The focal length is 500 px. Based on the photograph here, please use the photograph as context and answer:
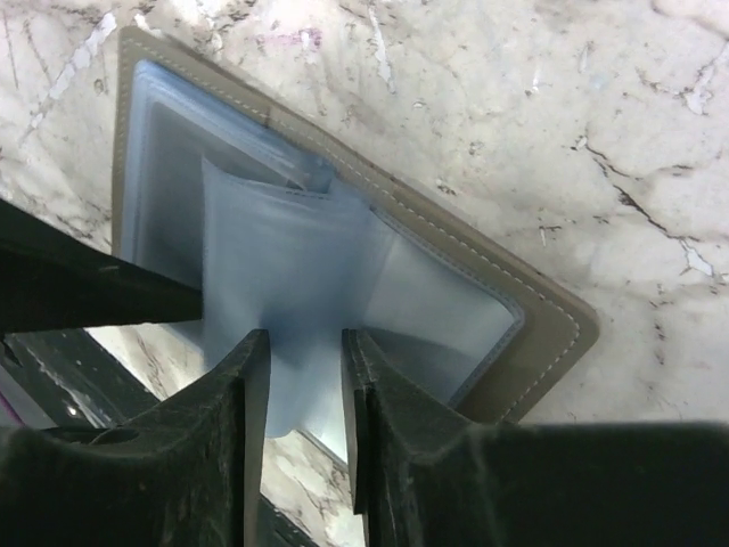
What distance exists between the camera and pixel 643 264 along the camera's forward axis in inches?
4.19

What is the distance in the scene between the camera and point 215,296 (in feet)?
0.50

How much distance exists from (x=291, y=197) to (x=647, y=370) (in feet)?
0.31

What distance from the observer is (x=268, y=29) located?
0.436ft

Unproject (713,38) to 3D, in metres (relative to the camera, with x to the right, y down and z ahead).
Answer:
(0.059, -0.040, 0.088)

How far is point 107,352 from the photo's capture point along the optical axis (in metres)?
0.26

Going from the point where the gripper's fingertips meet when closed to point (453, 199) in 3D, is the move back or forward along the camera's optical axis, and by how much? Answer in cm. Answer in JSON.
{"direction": "back", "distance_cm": 2.5}

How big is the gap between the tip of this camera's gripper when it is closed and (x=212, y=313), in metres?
0.03

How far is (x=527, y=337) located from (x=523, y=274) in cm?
1.7

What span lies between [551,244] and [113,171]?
0.17 m

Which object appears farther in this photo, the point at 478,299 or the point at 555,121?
the point at 478,299

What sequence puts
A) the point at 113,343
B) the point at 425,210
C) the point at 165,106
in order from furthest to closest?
the point at 113,343
the point at 165,106
the point at 425,210

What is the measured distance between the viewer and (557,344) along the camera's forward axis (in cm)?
12.3

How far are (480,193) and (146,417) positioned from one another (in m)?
0.09

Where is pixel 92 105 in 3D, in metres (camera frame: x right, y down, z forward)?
(-0.108, -0.067, 0.188)

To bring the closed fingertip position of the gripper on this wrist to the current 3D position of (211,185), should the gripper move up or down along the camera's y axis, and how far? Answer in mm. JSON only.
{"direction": "up", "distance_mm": 45}

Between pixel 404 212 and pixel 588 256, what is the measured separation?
0.148 feet

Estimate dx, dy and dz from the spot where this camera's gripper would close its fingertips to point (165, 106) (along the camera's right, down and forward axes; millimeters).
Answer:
(-45, -71, 1)

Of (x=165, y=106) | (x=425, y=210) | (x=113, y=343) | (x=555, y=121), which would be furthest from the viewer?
(x=113, y=343)

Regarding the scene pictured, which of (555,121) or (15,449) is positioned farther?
(555,121)

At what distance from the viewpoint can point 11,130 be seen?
23.1 cm

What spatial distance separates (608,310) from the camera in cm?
11.3

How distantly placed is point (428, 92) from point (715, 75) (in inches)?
2.13

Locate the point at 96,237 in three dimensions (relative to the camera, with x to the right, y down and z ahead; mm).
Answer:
(-127, -17, 225)

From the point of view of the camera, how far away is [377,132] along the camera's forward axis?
5.01 inches

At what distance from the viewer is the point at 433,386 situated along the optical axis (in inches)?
5.75
